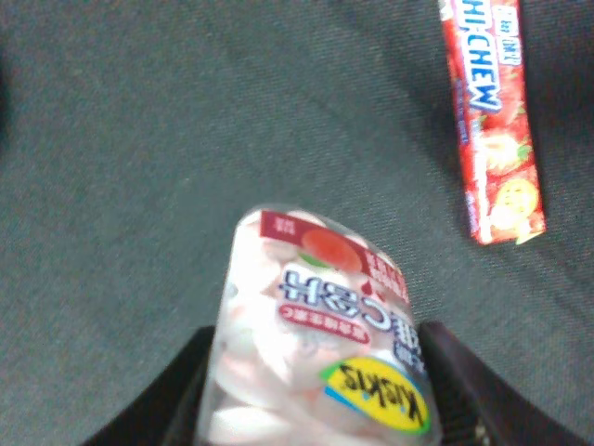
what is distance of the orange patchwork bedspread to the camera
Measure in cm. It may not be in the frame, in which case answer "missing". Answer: missing
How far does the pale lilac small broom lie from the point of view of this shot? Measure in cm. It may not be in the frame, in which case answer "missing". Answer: missing
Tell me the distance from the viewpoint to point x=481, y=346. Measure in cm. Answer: 30.1 cm
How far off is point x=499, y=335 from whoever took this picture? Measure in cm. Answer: 29.9 cm
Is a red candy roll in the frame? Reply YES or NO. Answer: YES
